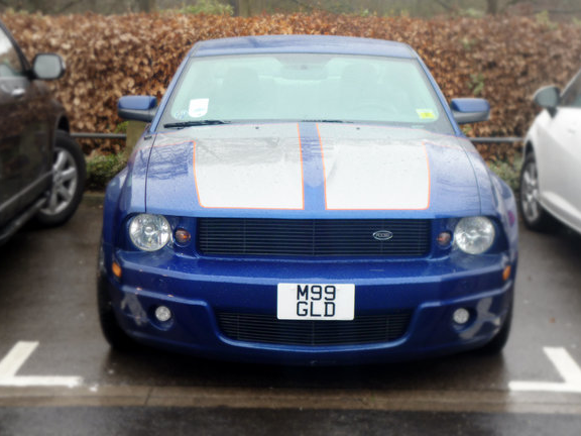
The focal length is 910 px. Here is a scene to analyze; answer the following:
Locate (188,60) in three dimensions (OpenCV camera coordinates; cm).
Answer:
(-61, -94, 544)

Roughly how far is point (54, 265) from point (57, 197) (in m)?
1.31

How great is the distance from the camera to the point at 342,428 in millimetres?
3687

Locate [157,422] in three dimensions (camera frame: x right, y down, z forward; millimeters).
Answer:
(-543, 836, 3725)

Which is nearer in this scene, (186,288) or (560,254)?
(186,288)

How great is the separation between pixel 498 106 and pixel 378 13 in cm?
209

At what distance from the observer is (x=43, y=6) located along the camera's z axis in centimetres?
2159

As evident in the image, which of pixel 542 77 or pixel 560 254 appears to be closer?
pixel 560 254

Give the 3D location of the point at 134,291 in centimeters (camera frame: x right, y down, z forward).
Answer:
(-66, 31, 388)

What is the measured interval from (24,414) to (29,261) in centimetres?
273

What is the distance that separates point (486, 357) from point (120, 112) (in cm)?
259

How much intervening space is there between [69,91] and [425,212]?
624 centimetres

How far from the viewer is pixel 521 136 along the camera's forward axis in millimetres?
9817

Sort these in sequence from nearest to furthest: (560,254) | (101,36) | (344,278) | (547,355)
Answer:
1. (344,278)
2. (547,355)
3. (560,254)
4. (101,36)

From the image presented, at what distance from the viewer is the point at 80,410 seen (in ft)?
12.6

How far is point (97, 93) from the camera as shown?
365 inches

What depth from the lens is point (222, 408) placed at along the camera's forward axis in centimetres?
388

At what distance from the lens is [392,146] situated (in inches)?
173

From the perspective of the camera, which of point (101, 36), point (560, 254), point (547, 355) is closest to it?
point (547, 355)

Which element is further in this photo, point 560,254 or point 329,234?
point 560,254

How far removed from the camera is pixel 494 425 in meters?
3.73

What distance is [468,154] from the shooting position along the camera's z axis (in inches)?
175

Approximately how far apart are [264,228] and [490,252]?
1.01 meters
